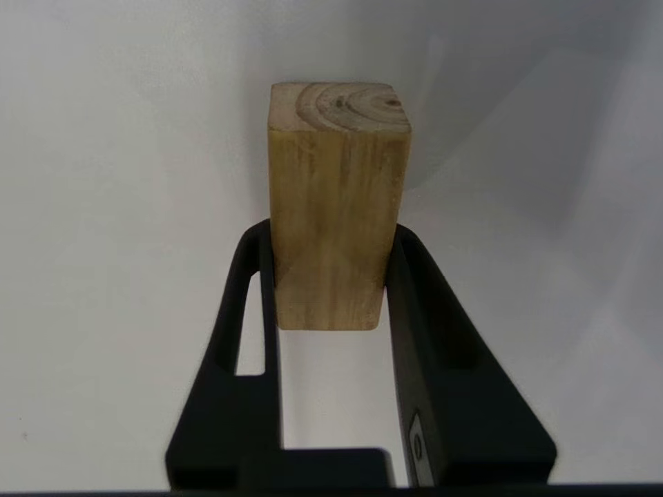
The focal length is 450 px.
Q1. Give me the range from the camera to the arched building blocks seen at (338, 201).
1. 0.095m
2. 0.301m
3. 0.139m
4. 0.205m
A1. 1.

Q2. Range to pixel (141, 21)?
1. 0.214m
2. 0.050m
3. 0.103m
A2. 3.

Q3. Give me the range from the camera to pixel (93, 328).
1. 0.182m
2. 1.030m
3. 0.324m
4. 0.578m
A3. 1.

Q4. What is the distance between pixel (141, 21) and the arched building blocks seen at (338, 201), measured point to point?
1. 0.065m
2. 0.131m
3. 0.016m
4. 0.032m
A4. 1.

